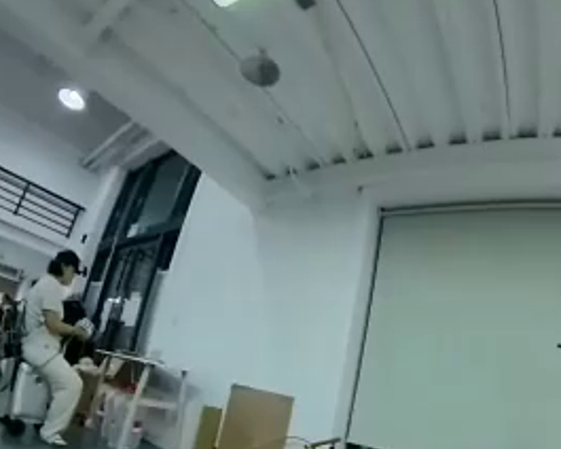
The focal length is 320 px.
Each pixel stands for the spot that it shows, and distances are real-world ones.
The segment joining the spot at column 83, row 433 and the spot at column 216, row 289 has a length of 1.74 m.
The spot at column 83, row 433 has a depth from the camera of 2.10 m.
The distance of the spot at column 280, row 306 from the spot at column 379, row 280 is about 0.80 m.
